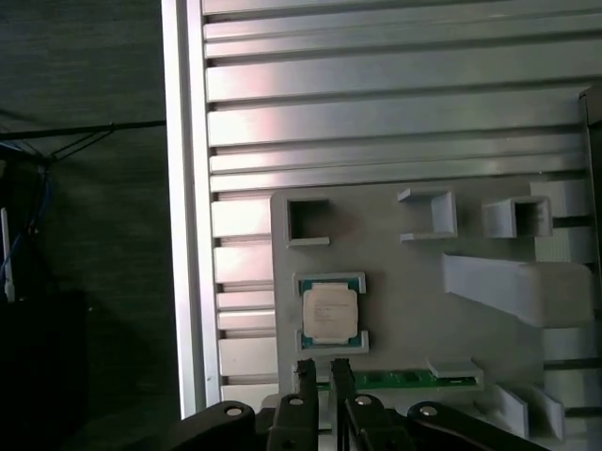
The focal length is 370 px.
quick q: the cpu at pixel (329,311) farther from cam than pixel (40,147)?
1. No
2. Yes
1.
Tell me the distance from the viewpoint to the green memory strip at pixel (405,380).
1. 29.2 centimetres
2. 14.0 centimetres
1.
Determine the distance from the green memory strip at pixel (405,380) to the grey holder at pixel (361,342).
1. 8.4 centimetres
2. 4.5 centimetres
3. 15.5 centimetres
2.
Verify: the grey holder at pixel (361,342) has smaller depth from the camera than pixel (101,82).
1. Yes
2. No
1.
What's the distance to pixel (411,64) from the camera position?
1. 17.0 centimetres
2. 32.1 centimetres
2.
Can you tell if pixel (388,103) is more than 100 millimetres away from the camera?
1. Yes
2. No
1.
